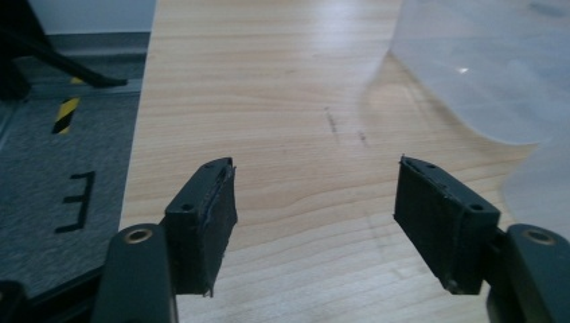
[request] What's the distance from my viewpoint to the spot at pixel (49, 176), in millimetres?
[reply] Roughly 782 mm
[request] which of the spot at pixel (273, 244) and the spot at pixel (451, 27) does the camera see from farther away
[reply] The spot at pixel (451, 27)
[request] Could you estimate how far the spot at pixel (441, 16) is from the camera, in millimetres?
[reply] Roughly 237 mm
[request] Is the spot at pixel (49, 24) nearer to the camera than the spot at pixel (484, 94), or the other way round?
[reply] The spot at pixel (484, 94)
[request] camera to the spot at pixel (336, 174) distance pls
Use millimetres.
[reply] Roughly 202 mm
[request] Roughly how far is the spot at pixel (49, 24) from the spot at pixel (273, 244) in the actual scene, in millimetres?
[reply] Roughly 1309 mm
